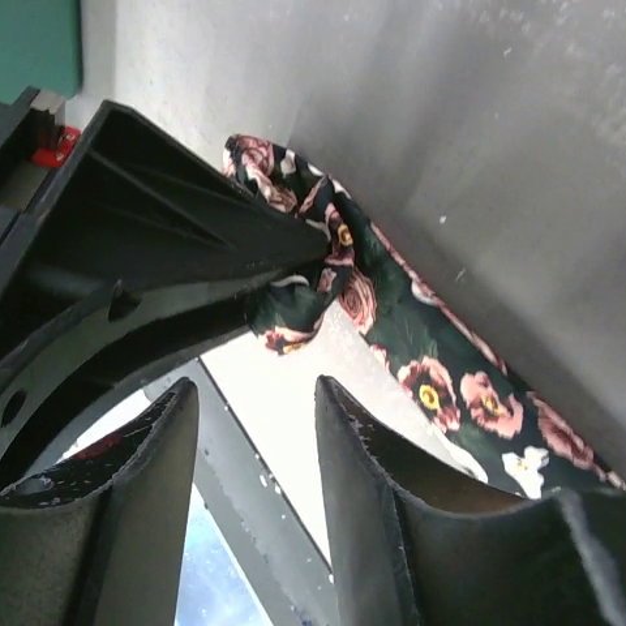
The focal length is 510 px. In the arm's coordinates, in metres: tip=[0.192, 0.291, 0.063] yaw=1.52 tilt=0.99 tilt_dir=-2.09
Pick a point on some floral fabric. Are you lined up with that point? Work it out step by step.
Floral fabric: pixel (509, 440)
Going straight down, the gripper lands at: (367, 340)
Offset right in the picture ≈ 0.055 m
Offset up in the picture ≈ -0.004 m
Picture right, in the arm's axes = (cos(yaw), sin(yaw)) = (cos(1.52), sin(1.52)) = (0.051, 0.999)
Picture up, in the arm's axes = (-sin(yaw), cos(yaw)) = (-0.999, 0.051)
Move = offset right × picture right + offset up × picture up = 0.055 × (0.051, 0.999) + (-0.004) × (-0.999, 0.051) = (0.007, 0.055) m
Goal = tip + move = (0.192, 0.291) + (0.007, 0.055) = (0.199, 0.346) m
Distance to move = √(0.007² + 0.055²) = 0.055 m
Lined up (within 0.02 m)? 0.055 ≥ 0.02, so no
